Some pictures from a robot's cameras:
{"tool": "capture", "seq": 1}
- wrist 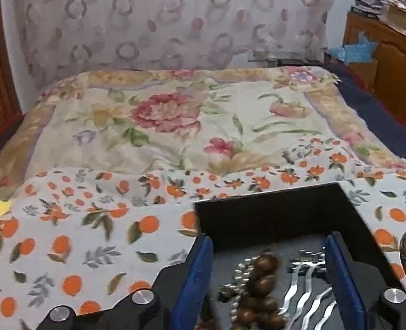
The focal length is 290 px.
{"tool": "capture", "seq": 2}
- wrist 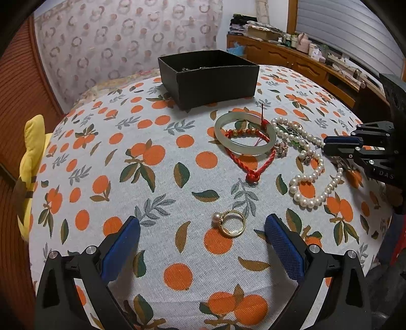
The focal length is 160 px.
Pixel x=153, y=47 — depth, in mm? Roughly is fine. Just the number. 1384
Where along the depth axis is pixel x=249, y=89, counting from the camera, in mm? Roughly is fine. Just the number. 212
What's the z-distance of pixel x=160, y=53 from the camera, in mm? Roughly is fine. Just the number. 1488
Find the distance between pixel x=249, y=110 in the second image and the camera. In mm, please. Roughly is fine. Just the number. 202
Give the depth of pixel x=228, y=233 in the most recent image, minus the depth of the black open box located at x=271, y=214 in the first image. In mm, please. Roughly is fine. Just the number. -131
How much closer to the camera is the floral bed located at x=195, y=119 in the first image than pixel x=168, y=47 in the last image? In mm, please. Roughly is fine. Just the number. 475
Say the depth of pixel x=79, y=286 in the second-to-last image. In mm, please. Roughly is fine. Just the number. 231
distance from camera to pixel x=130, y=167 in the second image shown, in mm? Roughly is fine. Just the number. 147
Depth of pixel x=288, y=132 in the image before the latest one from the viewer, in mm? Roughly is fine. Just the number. 906
